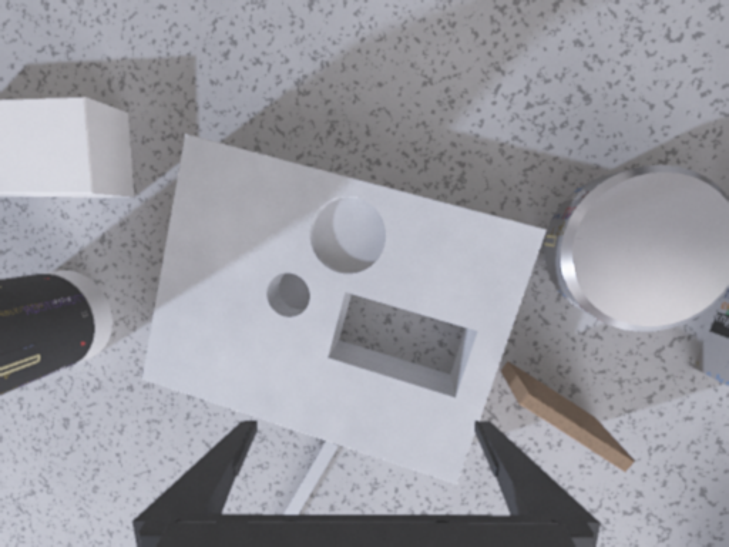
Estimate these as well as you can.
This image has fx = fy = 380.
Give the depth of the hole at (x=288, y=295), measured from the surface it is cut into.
2.1 cm.
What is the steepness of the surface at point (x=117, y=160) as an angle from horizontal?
90 degrees.
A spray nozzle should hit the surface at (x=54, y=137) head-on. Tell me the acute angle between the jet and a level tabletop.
90 degrees.
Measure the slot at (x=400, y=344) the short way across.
4.1 cm.
